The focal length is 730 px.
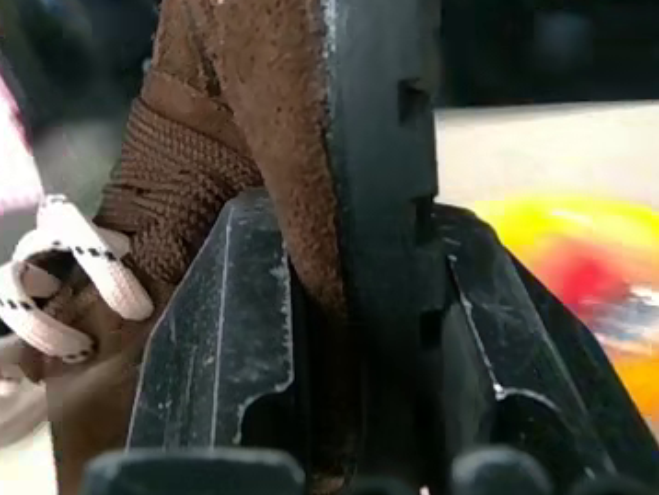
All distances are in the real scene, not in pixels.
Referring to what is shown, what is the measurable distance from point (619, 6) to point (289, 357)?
38.23 inches

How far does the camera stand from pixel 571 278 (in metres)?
0.451

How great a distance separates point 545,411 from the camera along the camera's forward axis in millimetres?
62

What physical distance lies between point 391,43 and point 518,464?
0.037m

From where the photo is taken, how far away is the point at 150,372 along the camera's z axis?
0.215 feet

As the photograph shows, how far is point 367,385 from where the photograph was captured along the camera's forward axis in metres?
0.072

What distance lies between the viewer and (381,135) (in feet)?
0.212

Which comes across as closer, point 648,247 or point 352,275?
point 352,275

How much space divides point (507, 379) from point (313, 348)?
0.062 feet

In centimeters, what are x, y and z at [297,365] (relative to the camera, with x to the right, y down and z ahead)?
(-0.3, 1.0, 6.1)

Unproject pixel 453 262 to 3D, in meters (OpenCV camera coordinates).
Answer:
(0.012, 0.001, 0.074)

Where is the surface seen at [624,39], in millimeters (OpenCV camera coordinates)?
(374, -264, 919)

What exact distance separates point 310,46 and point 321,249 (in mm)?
19

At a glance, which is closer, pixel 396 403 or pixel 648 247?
pixel 396 403

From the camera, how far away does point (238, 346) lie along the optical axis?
63 mm

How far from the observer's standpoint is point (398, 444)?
7.7cm

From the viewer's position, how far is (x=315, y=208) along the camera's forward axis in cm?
6.8

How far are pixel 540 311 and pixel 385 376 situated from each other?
0.016 m

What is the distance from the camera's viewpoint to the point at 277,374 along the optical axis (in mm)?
60
